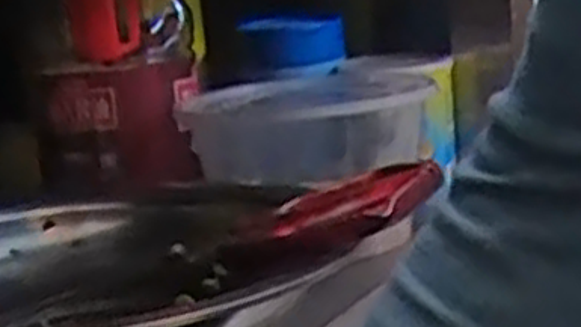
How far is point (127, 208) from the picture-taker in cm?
57.2

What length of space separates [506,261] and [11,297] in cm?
28.0

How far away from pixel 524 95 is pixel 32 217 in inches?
13.27

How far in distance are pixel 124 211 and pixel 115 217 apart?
0.049 feet

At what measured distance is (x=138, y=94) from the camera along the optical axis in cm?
65.1

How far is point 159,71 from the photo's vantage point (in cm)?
65.8

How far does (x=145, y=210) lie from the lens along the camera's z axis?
568 millimetres

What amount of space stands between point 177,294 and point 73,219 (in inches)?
3.47

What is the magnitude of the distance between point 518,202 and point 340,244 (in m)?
0.104

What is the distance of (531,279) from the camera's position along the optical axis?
32.5 cm

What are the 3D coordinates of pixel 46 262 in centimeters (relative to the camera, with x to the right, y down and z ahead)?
(-13.2, 5.3, 54.8)

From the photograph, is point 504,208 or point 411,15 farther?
point 411,15

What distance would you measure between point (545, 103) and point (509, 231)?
4.5cm

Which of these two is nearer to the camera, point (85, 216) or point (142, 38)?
point (85, 216)

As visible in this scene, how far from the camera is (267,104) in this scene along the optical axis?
68.2cm

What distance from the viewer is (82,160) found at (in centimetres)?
64.8

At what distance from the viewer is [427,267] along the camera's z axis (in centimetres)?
34.8

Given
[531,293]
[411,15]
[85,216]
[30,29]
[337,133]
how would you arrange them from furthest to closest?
[30,29]
[411,15]
[337,133]
[85,216]
[531,293]

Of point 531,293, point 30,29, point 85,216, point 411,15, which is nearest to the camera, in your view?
point 531,293

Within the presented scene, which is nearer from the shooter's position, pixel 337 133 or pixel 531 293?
pixel 531 293

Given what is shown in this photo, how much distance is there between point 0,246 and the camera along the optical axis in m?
0.551

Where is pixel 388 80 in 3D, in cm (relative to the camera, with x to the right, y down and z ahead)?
(6.7, -5.7, 68.2)

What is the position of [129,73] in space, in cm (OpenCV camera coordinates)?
(-10.4, -5.8, 64.6)
